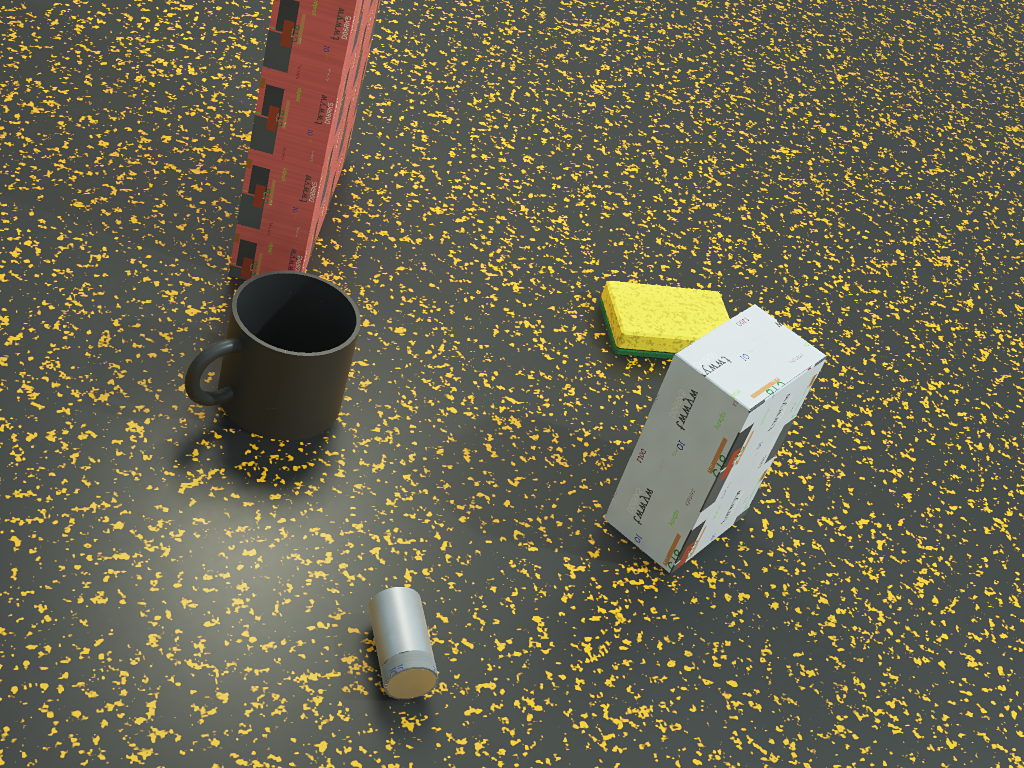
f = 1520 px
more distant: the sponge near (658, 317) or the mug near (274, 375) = the sponge
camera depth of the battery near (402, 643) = 91.0 cm
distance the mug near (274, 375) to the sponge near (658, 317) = 35.0 cm
